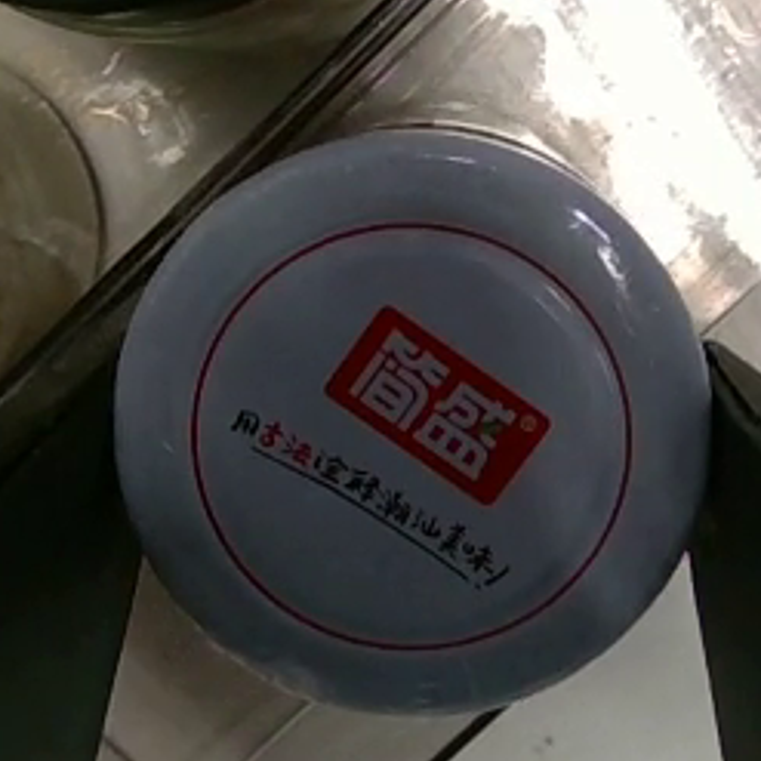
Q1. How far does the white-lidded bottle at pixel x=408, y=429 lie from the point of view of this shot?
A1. 12.1 cm

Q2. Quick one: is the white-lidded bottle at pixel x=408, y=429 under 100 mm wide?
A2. yep

